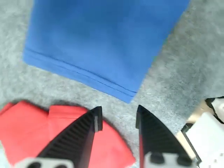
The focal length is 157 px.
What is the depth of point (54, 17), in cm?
18.2
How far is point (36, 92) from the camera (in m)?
0.22
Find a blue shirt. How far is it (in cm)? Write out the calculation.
Position in the image: (101, 42)
Opposite edges: (23, 51), (158, 51)
Size in pixels = 158 - 23 = 135 px
True size ≈ 16.9 cm
Distance from the camera = focal length * true size / size in pixels = 157 * 16.9 / 135 = 19.7 cm
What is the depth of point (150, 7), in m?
0.18
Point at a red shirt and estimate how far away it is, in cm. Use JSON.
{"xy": [32, 130], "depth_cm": 22.2}
